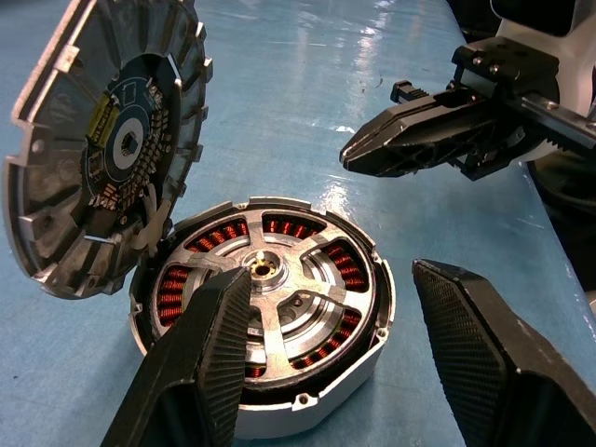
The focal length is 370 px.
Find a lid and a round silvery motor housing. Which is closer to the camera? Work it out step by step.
Lid: at (110, 111), depth ≈ 8.7 cm
Round silvery motor housing: at (323, 295), depth ≈ 12.2 cm
Compare the depths: 8.7 < 12.2
Answer: lid
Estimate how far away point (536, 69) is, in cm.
15.8
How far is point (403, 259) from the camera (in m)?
0.179
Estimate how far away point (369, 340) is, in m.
0.114
